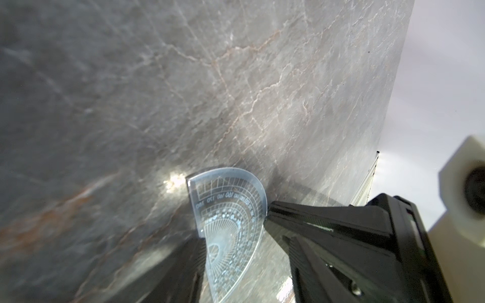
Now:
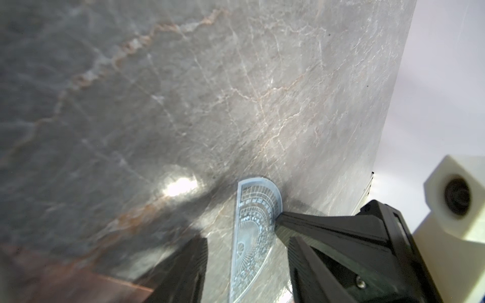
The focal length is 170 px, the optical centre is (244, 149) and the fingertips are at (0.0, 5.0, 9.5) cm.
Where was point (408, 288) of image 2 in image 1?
[412, 301]
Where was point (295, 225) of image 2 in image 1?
[283, 220]
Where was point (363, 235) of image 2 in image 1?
[364, 229]
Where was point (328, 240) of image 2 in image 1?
[320, 239]
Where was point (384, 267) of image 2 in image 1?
[382, 274]
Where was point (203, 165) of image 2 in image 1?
[135, 154]
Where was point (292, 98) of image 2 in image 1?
[266, 62]
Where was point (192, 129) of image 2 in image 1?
[103, 103]
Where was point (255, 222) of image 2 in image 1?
[229, 219]
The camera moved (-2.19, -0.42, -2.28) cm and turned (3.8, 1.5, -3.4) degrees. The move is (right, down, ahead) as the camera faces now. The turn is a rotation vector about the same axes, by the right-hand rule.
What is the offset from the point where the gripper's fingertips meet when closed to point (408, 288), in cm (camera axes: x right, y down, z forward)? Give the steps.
Same point in image 1: (412, 301)
Lens distortion: small
Without the rotation = (412, 301) rotated by (-3.8, -1.5, 3.4) degrees = (404, 329)
Shift in y = 329 - 288 = 41 px
Pixels from centre = 329 - 149 = 180 px
Depth = (focal length * move down - pixels from centre * move ahead) / shift = (170 * (-0.42) - 180 * (-2.28)) / 41 = (-71.4 - (-410.4)) / 41 = 339 / 41 = 8.3 cm
Right of the camera ~ 8.0 cm
Down from the camera ~ 6.4 cm
Offset = (right, down, depth) - fingertips = (8.0, 6.4, 8.3) - (0.0, 5.0, 9.5) = (8.0, 1.4, -1.2) cm
Between the fingers? no
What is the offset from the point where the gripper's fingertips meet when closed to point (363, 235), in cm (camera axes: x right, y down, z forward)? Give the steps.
Same point in image 1: (364, 229)
Lens distortion: small
Without the rotation = (364, 229) rotated by (-3.8, -1.5, 3.4) degrees = (356, 249)
Shift in y = 249 - 235 = 14 px
Pixels from centre = 249 - 149 = 100 px
Depth = (focal length * move down - pixels from centre * move ahead) / shift = (170 * (-0.42) - 100 * (-2.28)) / 14 = (-71.4 - (-228)) / 14 = 156.6 / 14 = 11.2 cm
Right of the camera ~ 7.9 cm
Down from the camera ~ 5.3 cm
Offset = (right, down, depth) - fingertips = (7.9, 5.3, 11.2) - (0.0, 5.0, 9.5) = (7.9, 0.3, 1.7) cm
Between the fingers? no
